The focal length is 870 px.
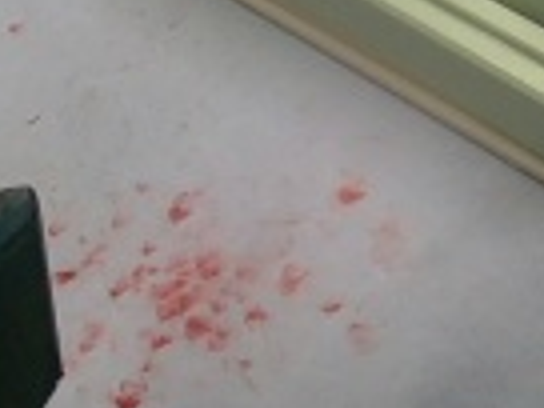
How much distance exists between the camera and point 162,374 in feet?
0.466

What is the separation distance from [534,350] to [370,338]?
0.025 meters

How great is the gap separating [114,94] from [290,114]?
4.1 cm

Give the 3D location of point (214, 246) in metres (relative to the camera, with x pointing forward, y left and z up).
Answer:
(0.152, 0.010, -0.008)

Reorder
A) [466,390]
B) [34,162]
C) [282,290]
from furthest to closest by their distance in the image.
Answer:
[34,162] > [282,290] > [466,390]

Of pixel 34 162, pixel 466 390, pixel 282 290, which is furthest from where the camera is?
pixel 34 162

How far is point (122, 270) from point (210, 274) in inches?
0.70

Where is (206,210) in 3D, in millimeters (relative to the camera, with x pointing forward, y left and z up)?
(157, 11, -1)

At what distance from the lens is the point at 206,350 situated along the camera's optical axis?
141 mm

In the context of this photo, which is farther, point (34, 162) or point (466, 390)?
point (34, 162)

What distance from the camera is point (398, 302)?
0.133 metres

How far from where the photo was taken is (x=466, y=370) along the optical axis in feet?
0.402

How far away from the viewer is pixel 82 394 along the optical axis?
14.6cm

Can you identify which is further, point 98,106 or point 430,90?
point 98,106

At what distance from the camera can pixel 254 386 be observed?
13.4cm

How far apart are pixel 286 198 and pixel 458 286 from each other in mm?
36

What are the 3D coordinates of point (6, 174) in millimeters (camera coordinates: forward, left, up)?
(182, 54, 6)

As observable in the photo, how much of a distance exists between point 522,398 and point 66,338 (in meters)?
0.080

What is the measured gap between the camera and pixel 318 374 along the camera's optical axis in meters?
0.131

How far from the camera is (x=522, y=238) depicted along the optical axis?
0.429 ft

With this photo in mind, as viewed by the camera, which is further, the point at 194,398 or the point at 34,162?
the point at 34,162

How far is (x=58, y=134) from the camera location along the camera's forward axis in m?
0.183

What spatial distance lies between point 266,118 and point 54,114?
50 millimetres
